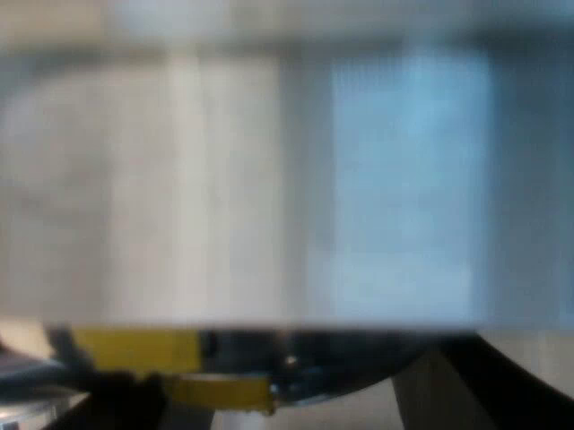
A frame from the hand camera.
In this image, is the spot at pixel (494, 353) over 4 centimeters away from the camera? (yes/no) Answer: yes
Estimate the camera's range to the spot at pixel (198, 399). Round it. Answer: about 11 centimeters
What's the length of the vector from the spot at pixel (198, 399) to the spot at pixel (494, 353)? Round it. Answer: about 6 centimeters
